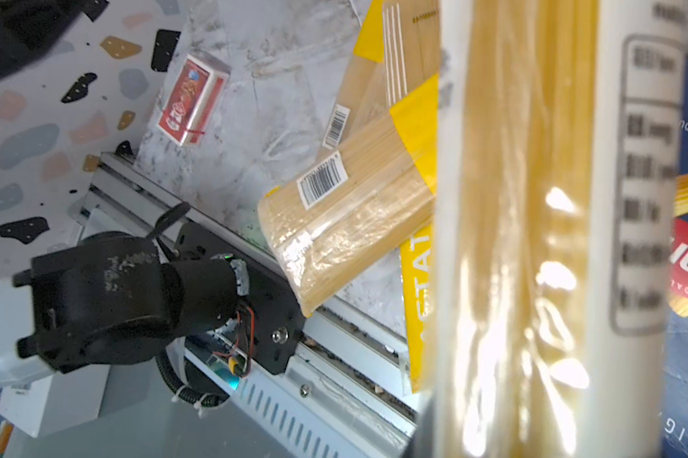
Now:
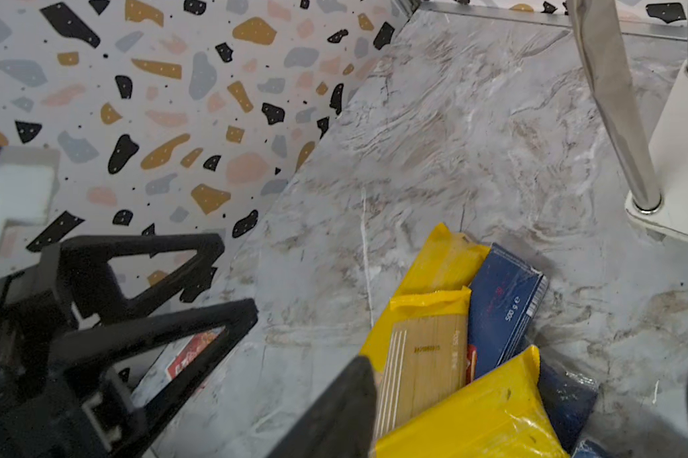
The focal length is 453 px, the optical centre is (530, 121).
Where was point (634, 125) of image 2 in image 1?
out of view
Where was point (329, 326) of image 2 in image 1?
[315, 44]
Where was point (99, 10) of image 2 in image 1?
out of view
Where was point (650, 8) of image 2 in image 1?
out of view
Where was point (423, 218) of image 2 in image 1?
out of view
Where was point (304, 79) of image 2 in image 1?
out of view
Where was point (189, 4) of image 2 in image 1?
out of view
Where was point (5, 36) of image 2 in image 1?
out of view
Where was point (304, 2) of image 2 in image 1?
out of view
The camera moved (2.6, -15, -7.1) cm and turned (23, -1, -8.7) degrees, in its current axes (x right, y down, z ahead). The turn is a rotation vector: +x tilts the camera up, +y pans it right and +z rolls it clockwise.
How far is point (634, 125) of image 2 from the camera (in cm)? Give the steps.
Same point in image 1: out of view, so can't triangulate
Depth by eye ≈ 34.6 cm
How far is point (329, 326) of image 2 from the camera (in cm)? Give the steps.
Same point in image 1: (315, 44)
Lens distortion: small, but non-square pixels can throw off triangulation
Depth by eye ≈ 55.6 cm
